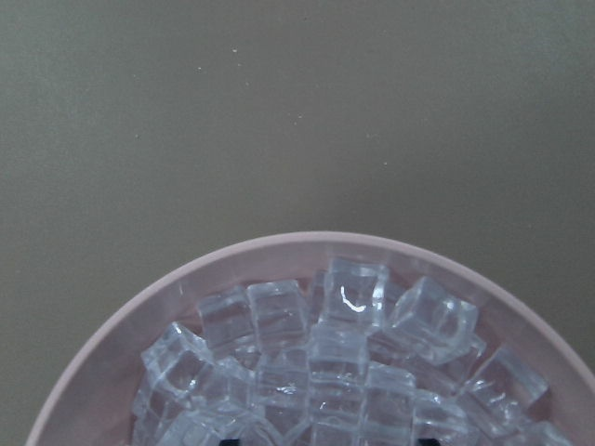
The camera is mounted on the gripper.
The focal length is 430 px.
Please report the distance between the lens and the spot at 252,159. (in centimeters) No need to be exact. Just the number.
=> 26
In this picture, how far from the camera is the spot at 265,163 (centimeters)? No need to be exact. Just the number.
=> 26
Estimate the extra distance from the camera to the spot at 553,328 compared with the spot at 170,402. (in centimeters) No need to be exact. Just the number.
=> 5
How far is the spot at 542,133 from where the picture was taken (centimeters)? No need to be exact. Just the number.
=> 25
